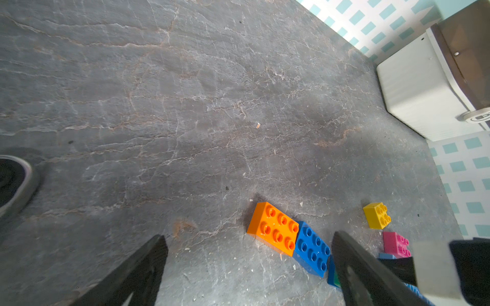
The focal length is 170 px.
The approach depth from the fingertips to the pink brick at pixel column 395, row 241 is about 4.8in.
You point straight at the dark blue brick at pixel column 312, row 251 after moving 2.8in right and 3.6in down.
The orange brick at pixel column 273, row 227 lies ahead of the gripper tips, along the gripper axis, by 2.2in.
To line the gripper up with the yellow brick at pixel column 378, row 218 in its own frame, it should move 8.3in right and 5.0in down.
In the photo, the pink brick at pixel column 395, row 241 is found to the right of the gripper.
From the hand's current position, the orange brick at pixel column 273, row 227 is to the right.
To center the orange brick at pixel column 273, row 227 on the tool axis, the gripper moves 1.0in right and 2.2in down.
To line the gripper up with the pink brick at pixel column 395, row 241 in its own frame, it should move 9.6in right and 6.5in down.
